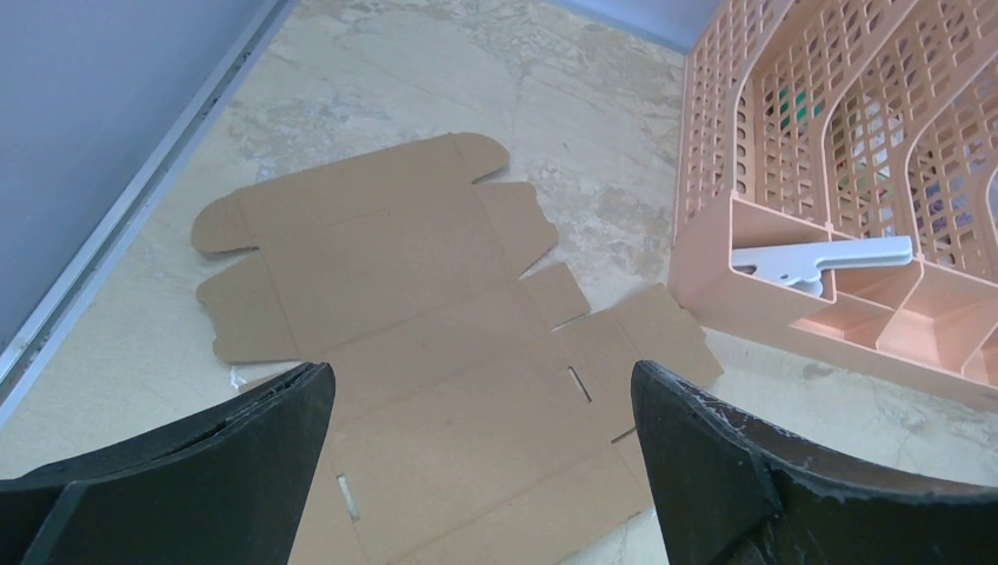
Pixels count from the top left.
How far ahead along the tool axis is the cardboard seen at [483, 462] from the TCP in centimeters?
6 centimeters

